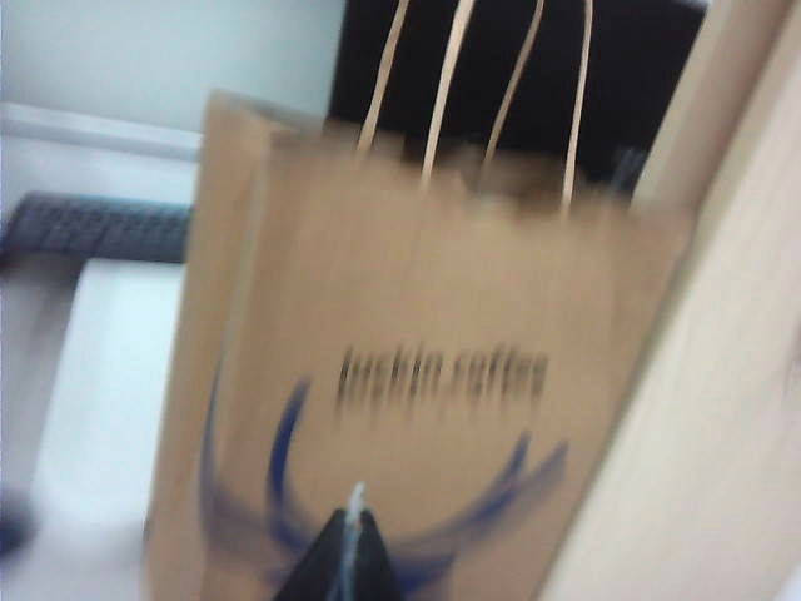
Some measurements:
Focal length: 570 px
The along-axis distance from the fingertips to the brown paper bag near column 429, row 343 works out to 13.7 cm.
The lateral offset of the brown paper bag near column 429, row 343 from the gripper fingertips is 1.6 cm to the right.
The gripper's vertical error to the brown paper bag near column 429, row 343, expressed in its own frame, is 5.2 cm down.
